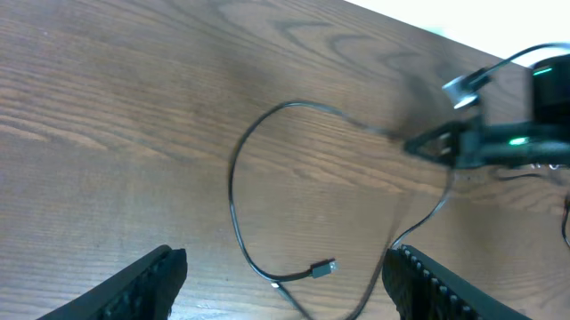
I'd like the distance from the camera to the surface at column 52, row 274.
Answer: 30.5 centimeters
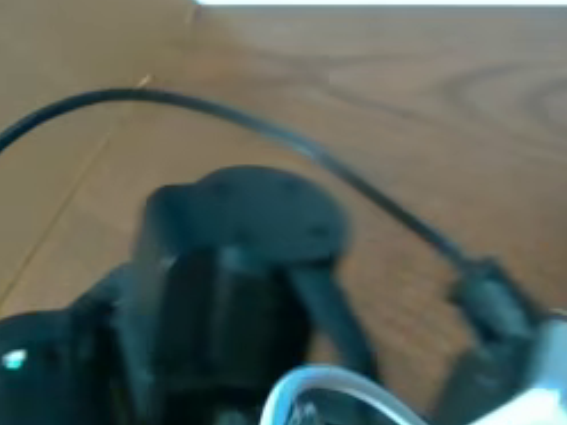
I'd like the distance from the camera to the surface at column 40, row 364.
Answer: 26.5 centimeters
